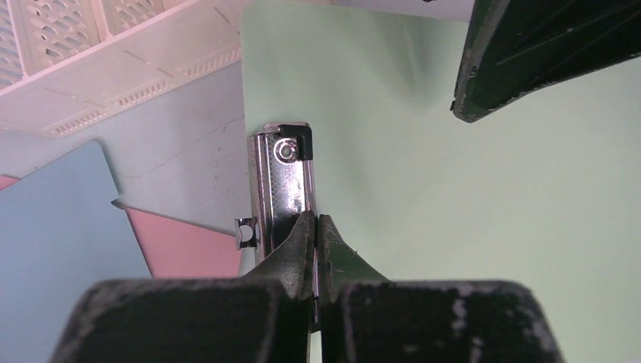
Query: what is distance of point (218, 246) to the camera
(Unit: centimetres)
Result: 31 cm.
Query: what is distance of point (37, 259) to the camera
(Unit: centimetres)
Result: 35 cm.
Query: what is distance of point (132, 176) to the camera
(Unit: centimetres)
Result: 33 cm.
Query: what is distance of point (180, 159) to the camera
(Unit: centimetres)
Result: 32 cm.
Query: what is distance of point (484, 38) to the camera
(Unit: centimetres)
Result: 10 cm.
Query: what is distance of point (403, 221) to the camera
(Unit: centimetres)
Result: 17 cm.
